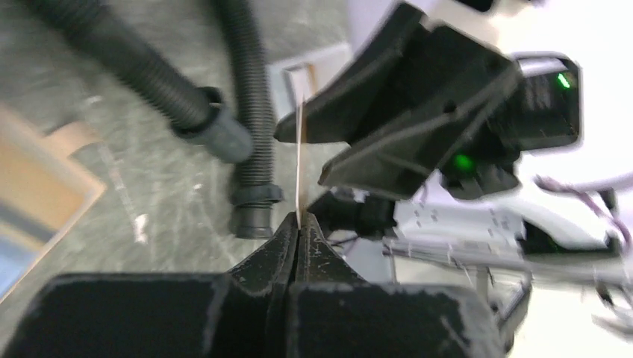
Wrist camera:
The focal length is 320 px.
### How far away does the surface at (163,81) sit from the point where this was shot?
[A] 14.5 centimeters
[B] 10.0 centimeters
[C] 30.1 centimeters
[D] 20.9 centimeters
C

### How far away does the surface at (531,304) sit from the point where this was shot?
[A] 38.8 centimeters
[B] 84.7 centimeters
B

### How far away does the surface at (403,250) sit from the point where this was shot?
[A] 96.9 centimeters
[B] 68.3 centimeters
A

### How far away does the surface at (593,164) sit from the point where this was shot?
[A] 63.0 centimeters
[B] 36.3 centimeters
A

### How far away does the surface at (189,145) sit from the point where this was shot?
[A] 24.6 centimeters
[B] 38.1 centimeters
B

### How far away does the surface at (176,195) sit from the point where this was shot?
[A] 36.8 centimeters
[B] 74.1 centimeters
A

